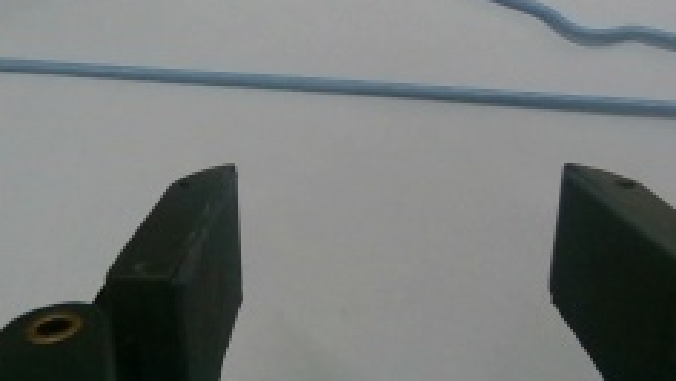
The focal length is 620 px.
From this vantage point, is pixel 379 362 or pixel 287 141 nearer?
pixel 379 362

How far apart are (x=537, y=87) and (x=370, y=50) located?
2.55 inches

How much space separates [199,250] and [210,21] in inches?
7.85

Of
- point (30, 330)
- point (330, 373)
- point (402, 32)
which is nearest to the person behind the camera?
point (30, 330)

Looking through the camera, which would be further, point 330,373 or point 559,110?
point 559,110

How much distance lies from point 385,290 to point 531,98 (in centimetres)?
9.3

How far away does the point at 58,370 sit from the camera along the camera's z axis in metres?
0.062

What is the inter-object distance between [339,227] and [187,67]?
0.096 m

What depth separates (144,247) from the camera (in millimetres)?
79

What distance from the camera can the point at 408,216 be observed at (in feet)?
0.658

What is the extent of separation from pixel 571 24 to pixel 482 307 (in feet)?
0.419

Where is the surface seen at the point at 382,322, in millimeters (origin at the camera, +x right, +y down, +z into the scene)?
(13, 38, 181)

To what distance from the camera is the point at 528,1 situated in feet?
0.827

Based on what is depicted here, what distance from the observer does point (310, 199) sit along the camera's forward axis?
207 mm

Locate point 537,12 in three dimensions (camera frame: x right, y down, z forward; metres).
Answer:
(0.080, -0.072, 0.249)

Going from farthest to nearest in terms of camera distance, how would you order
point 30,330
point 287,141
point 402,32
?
1. point 402,32
2. point 287,141
3. point 30,330

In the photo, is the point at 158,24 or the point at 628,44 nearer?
the point at 628,44

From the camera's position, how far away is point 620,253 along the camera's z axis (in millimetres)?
85

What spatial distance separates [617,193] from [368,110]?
0.141 m

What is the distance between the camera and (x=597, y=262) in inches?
3.60

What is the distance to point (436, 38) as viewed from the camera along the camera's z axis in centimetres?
24.6

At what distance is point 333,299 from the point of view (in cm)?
18.6

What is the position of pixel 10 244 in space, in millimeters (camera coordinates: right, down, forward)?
(-108, 18, 203)
